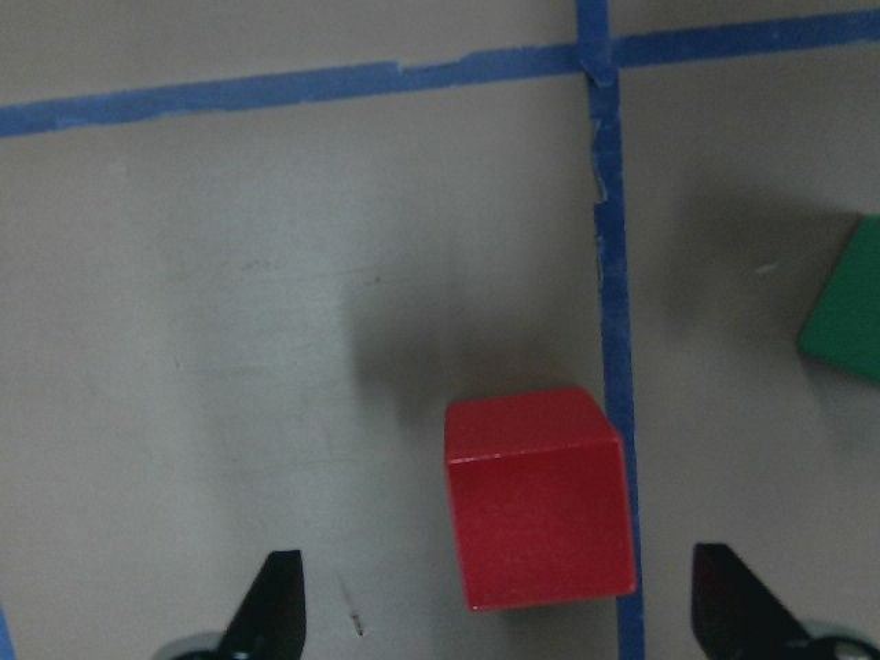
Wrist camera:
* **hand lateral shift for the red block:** 1.1 cm right
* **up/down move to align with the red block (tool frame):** 2.1 cm up
